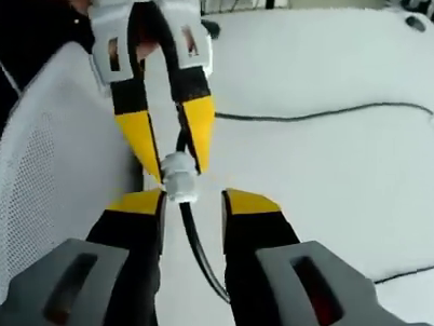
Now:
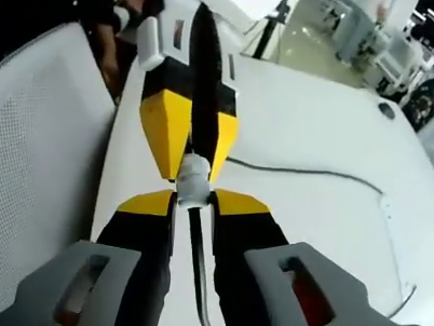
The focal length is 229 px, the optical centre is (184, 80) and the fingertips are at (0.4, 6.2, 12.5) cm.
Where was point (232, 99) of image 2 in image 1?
[200, 78]
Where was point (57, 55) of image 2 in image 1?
[65, 77]
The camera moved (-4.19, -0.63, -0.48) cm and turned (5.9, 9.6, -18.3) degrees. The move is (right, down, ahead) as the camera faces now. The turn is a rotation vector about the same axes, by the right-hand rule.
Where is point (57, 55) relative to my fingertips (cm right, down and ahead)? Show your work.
Match in image 1: (65, 77)
Lens distortion: large, but it mostly cancels out here
With the camera's turn undone = (65, 77) rotated by (-5.9, -9.6, 18.3) degrees = (17, 54)
Shift in x = 17 - 57 = -40 px
Pixels from centre = 17 - 184 = -167 px
Depth = (focal length × move right - pixels from centre × move ahead) / shift = (229 × (-4.19) - (-167) × (-0.48)) / (-40) = (-959.51 - 80.16) / (-40) = -1039.67 / (-40) = 26.0 cm
Right of the camera ≈ -16.2 cm
Down from the camera ≈ -3.2 cm
Offset = (right, down, depth) - fingertips = (-16.2, -3.2, 26.0) - (0.4, 6.2, 12.5) = (-16.6, -9.4, 13.5) cm
Between the fingers? no
